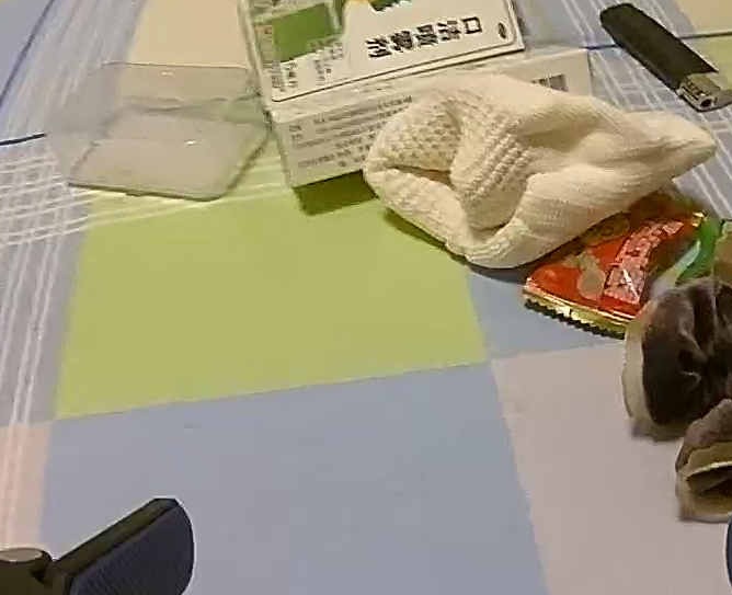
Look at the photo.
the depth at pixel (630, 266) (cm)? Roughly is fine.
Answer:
Pixel (630, 266) is at a depth of 26 cm.
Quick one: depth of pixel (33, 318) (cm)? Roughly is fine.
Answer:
In camera coordinates, pixel (33, 318) has a depth of 30 cm.
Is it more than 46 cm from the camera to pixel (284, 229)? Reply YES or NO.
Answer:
NO.
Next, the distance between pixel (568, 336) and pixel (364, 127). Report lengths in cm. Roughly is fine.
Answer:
Measured in 3D, the distance from pixel (568, 336) to pixel (364, 127) is 11 cm.
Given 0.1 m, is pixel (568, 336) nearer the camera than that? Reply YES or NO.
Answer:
NO.
